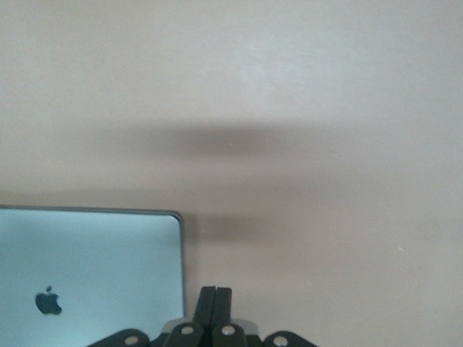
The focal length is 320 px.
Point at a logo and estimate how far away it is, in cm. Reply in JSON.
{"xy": [48, 305], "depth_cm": 35.4}
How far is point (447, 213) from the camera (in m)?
0.315
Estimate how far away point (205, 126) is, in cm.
30.3
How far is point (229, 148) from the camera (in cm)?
30.8
